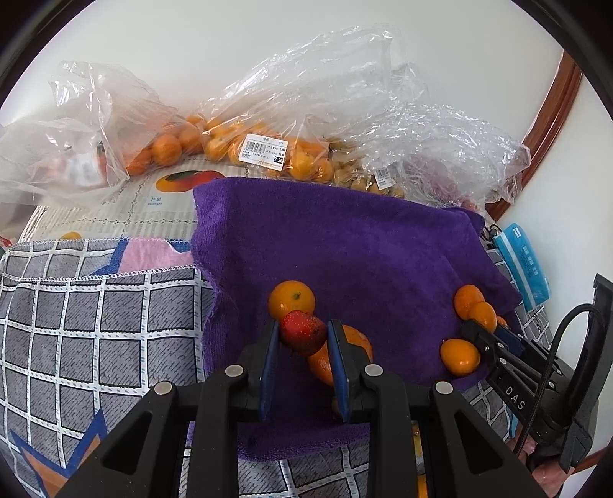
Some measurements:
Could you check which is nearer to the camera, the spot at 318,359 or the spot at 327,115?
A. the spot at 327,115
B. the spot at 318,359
B
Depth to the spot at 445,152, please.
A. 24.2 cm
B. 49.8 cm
A
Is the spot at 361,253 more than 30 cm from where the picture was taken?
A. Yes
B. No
B
